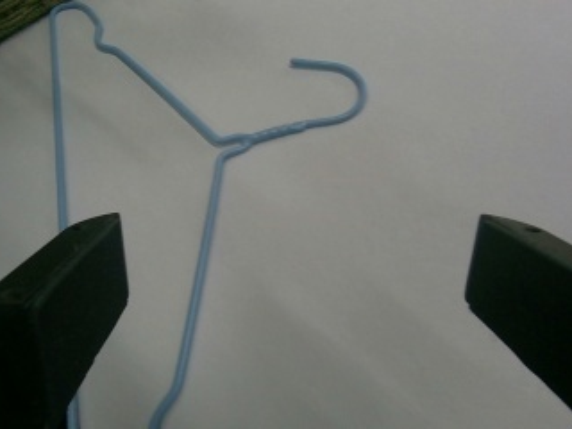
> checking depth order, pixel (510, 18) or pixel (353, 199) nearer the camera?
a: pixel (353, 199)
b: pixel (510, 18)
a
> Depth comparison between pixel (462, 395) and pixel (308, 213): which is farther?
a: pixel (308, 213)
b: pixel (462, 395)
a
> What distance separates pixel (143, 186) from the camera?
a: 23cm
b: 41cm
a
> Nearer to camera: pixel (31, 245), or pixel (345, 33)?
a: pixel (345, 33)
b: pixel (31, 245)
b
